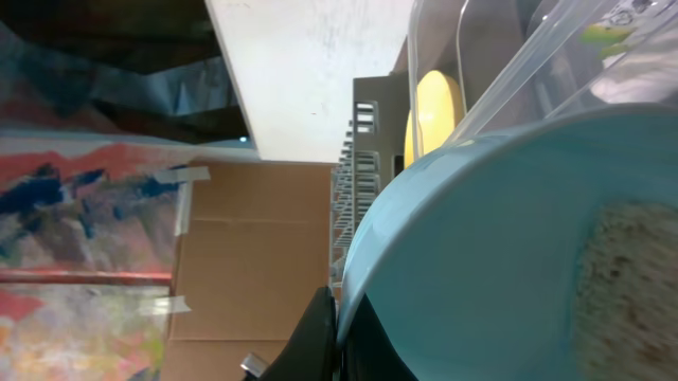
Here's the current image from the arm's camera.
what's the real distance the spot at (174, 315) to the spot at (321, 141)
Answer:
~720 mm
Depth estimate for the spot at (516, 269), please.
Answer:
~157 mm
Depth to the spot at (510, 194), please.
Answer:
~138 mm
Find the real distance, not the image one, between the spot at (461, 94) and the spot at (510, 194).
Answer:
~273 mm
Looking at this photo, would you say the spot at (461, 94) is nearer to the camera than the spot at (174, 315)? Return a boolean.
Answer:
true
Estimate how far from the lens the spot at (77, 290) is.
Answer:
~1121 mm
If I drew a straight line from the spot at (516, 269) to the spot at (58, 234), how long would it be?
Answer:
~1429 mm
